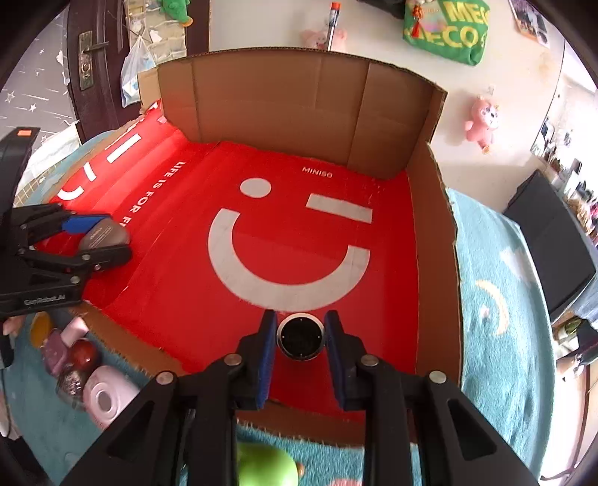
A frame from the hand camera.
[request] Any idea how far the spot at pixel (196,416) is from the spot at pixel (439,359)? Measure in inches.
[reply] About 3.9 inches.
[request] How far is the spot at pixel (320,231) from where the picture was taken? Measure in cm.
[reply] About 19.8 centimeters.
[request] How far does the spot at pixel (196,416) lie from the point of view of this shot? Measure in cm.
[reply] About 4.8 centimeters.
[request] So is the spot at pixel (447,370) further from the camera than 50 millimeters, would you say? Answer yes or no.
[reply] Yes.
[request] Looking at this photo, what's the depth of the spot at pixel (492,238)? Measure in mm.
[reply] About 233 millimeters.
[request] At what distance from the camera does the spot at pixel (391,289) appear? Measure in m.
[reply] About 0.159 meters.
